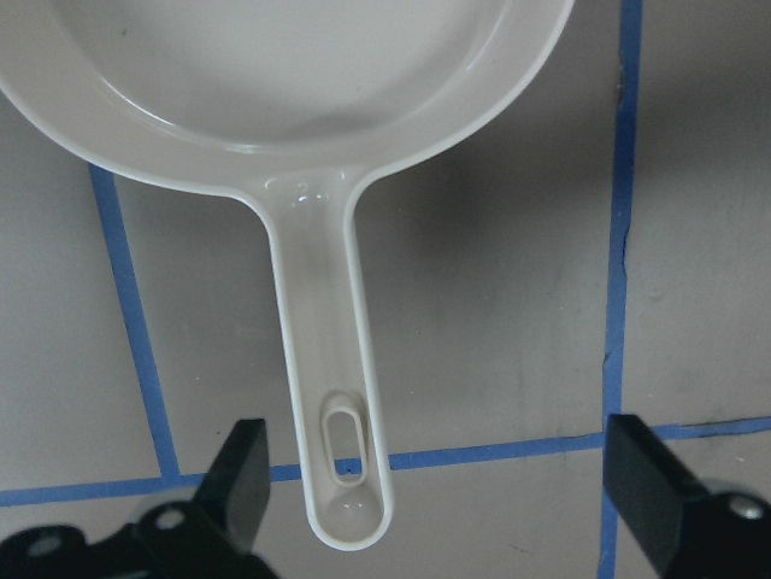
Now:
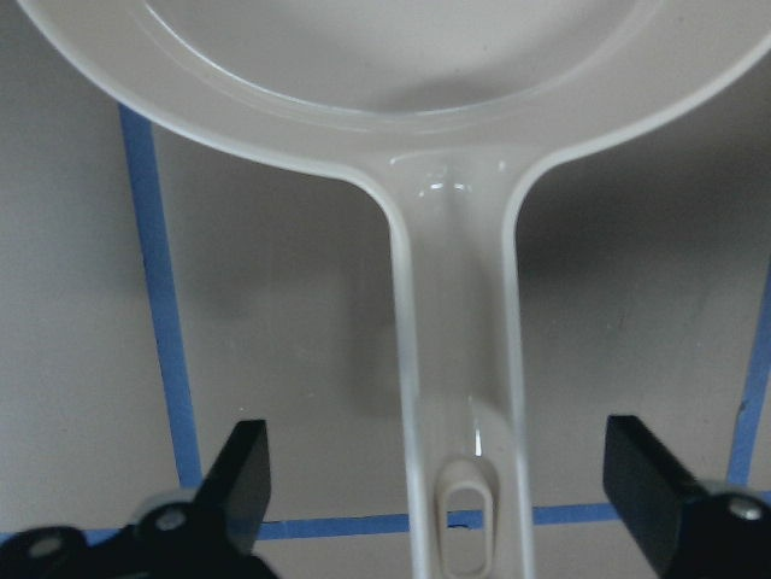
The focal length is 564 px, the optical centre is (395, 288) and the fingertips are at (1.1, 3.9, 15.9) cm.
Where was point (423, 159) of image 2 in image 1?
[288, 179]
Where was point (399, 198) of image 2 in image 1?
[272, 210]
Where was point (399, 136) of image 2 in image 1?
[276, 163]
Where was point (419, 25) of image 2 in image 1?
[306, 76]
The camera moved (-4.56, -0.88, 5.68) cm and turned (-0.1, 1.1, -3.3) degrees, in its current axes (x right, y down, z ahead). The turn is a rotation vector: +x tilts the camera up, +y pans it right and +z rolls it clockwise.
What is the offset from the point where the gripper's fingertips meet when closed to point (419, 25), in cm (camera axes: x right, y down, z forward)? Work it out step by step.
Match in image 1: (306, 76)
Lens distortion: small
Corrected for the turn = (306, 76) rotated by (0.1, -1.1, 3.3) degrees = (307, 69)
Shift in x = 307 − 419 = -112 px
Pixels from centre = 307 − 395 = -88 px
Depth = (focal length × move right − pixels from centre × move ahead) / shift = (564 × (-4.56) − (-88) × 5.68) / (-112) = (-2571.84 − (-499.84)) / (-112) = -2072 / (-112) = 18.5 cm
Right of the camera = (x − centre x) × depth / focal length = (419 − 395) × 18.5 / 564 = 0.8 cm
Down from the camera = (y − centre y) × depth / focal length = (25 − 288) × 18.5 / 564 = -8.6 cm
Offset = (right, down, depth) − fingertips = (0.8, -8.6, 18.5) − (1.1, 3.9, 15.9) = (-0.3, -12.5, 2.6) cm
Would closing now pinch that exact spot? no
